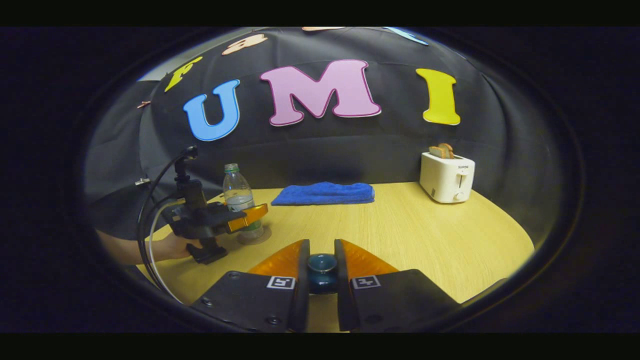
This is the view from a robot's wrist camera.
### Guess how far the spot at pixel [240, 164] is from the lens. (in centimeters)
61.1

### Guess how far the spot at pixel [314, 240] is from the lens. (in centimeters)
34.2

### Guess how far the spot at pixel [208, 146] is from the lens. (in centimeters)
56.9

